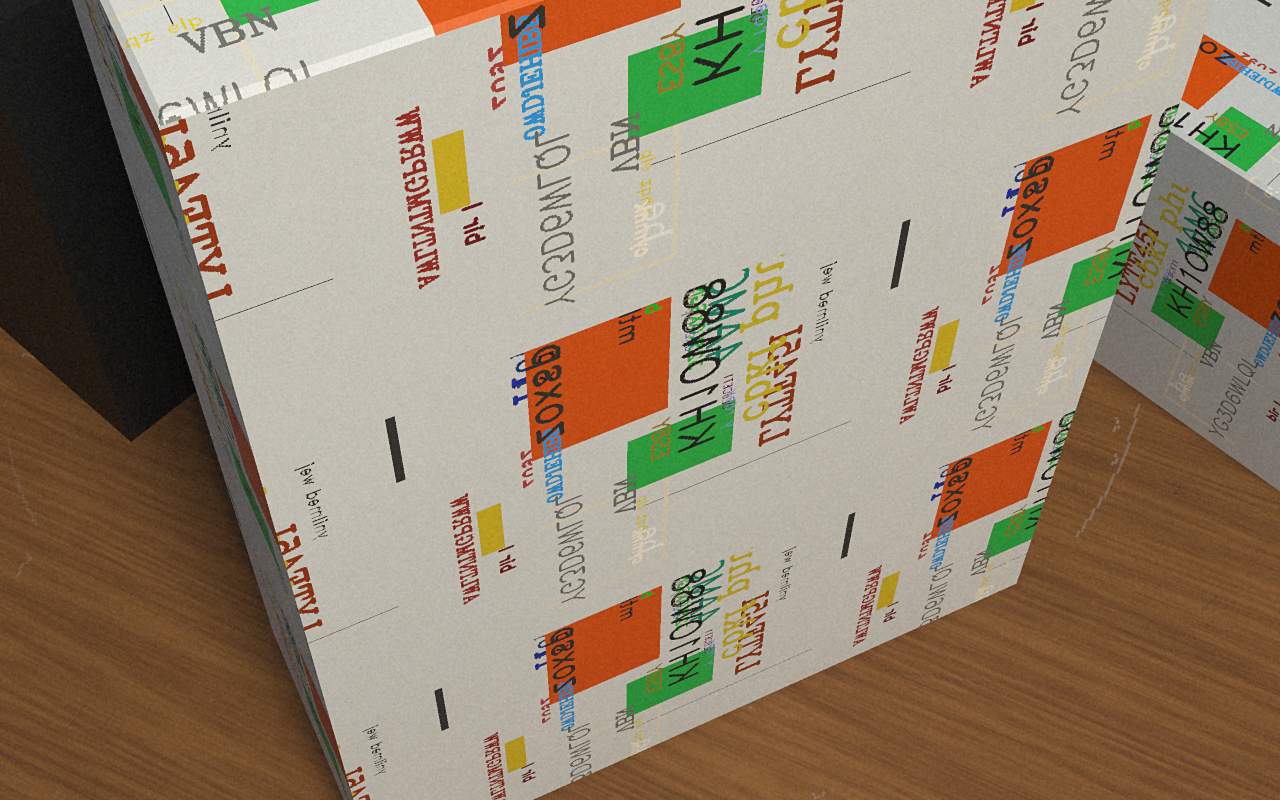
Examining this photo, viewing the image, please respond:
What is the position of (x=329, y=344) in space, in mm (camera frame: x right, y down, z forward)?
(-38, -7, 230)

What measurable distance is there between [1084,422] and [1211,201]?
67 mm

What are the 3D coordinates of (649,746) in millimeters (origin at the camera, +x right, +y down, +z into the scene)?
(2, 68, 370)

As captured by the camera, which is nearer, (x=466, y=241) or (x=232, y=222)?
(x=232, y=222)

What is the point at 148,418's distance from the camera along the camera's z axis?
413mm

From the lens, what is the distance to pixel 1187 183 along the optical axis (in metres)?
0.37

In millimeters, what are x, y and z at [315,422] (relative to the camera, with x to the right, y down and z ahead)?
(-41, 3, 241)

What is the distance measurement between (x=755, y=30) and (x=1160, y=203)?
0.18m

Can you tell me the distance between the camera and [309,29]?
0.651 feet

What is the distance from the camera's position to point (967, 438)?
33.0 centimetres

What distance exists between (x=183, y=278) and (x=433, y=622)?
0.254 ft

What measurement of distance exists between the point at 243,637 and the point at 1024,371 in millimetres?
169

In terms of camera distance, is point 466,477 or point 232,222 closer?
point 232,222

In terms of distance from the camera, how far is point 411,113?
0.677ft

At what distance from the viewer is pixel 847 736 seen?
37.3 centimetres

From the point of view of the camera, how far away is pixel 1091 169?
28.0 centimetres

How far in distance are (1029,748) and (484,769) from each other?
0.11 meters

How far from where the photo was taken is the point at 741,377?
280mm

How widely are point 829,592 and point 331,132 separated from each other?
0.18 meters

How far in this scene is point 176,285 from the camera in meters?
0.26

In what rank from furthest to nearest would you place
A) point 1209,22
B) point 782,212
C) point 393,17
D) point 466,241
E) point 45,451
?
1. point 45,451
2. point 1209,22
3. point 782,212
4. point 466,241
5. point 393,17

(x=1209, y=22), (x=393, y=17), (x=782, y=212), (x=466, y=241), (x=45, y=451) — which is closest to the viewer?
(x=393, y=17)

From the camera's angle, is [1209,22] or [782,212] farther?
[1209,22]
